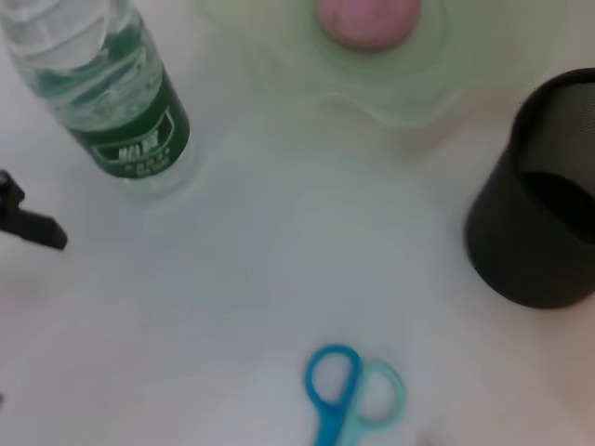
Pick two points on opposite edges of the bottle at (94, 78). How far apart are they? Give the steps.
True size ≈ 5.6 cm
Endpoints: (45, 104), (156, 46)
Size in the image = √((156 - 45)² + (104 - 46)²) = 125 px
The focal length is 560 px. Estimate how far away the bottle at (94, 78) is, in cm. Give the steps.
Distance from the camera = focal length · true size / size in the image = 560 · 5.6 / 125 = 25.1 cm
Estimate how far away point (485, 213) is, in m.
0.275
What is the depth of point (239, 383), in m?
0.301
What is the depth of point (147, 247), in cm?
33.1
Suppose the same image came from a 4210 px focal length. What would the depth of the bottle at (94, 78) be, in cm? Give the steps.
Distance from the camera = focal length · true size / size in the image = 4210 · 5.6 / 125 = 188.6 cm
